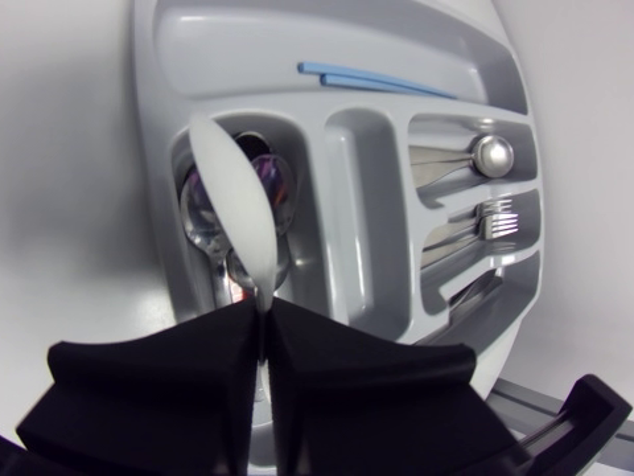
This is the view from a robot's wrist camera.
The z-distance from the camera to the grey drawer organizer @ x=153, y=159 is 0.10 meters.
Checking point x=480, y=49 against point x=33, y=167, the farther from the camera turns out to be point x=480, y=49.
Point x=215, y=93 appears at a camera distance of 0.14 meters.
As the crow flies, point x=480, y=49 to the grey drawer organizer @ x=153, y=159 is 0.32 meters.
Out of point x=130, y=331 and point x=321, y=15, closest to the camera is point x=130, y=331.
As for point x=399, y=13 and point x=141, y=310, the farther away is point x=399, y=13.
Going straight from point x=33, y=167 to point x=141, y=310 covers 0.09 meters.
